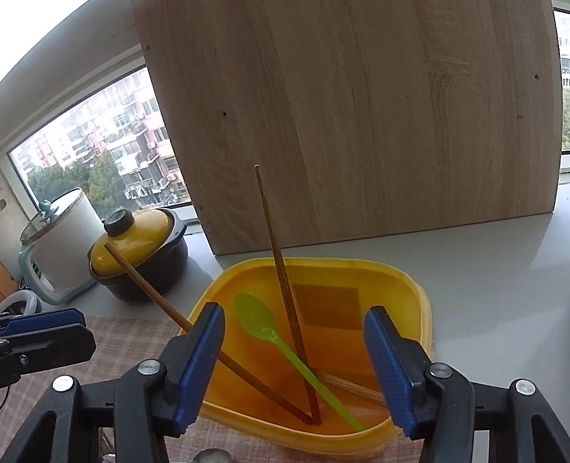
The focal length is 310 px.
Which sits in front relative to the camera, the yellow plastic container at (418, 300) or the green plastic spoon at (258, 320)? Answer: yellow plastic container
What's the distance to the yellow-lidded black pot at (139, 250) from the camera position? In inches, please. Round it. Answer: 15
Estimate the distance from the camera to the spot at (123, 61). In inches, please. Round it. Answer: 15
I want to know how far the spot at (253, 44) is from the camera. In inches, please. Round it. Answer: 12
Estimate how far from the lens the wooden board at (353, 91) is. In inches, please. Round it. Answer: 13
The spot at (116, 122) further away than the metal spoon at (213, 462)? Yes or no? Answer: yes
